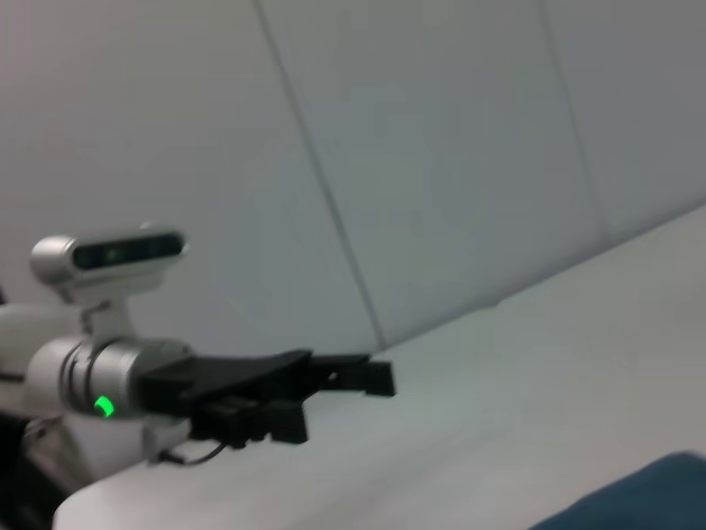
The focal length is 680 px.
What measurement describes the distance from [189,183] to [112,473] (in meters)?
0.365

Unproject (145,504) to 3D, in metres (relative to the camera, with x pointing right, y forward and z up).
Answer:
(-0.212, 0.701, -0.245)

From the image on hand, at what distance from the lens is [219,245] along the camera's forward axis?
2.771 ft

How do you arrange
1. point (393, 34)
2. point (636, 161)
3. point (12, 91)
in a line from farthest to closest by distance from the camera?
1. point (636, 161)
2. point (393, 34)
3. point (12, 91)

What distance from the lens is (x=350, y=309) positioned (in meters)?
0.908

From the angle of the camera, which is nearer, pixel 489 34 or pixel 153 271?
pixel 153 271

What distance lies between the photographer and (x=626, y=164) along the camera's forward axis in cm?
100.9

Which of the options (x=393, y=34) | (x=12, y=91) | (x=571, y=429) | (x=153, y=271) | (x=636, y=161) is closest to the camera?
(x=153, y=271)

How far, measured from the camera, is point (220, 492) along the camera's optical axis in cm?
66.9

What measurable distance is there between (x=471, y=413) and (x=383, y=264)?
311 millimetres

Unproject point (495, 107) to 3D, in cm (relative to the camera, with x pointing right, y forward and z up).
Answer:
(19.5, 93.2, 21.5)

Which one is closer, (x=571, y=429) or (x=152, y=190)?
(x=571, y=429)

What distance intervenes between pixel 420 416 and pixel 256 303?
0.941 feet

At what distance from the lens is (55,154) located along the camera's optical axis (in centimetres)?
77.6

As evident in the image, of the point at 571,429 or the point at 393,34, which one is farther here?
the point at 393,34

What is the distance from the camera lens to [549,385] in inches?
25.42

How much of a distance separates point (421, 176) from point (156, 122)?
343mm

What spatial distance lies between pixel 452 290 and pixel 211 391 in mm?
599

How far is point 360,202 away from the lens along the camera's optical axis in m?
0.892

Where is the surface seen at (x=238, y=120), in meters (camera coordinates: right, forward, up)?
(-0.139, 0.831, 0.175)

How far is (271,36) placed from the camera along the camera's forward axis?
829mm

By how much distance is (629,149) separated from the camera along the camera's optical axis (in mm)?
1006

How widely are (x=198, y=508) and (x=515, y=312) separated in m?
0.449
